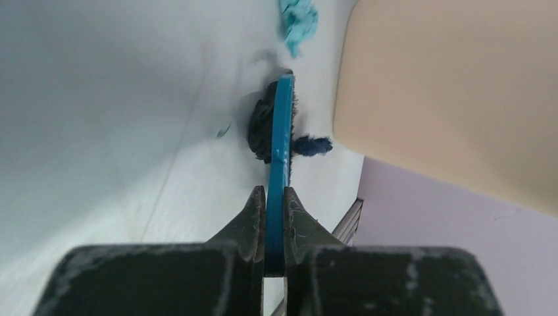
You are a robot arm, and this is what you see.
I'd like to know which is nearer the camera: the surface at x=316, y=162 or the surface at x=503, y=280. Reply in plain English. Depth-wise, of the surface at x=316, y=162 and the surface at x=503, y=280, the nearer is the surface at x=316, y=162.
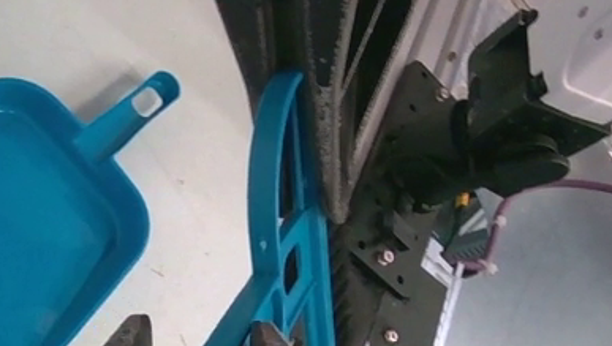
I'd like to know which is nearer the camera: the surface at x=421, y=285 or the surface at x=56, y=86. Reply in plain English. Depth-wise, of the surface at x=421, y=285 and the surface at x=56, y=86, the nearer is the surface at x=56, y=86.
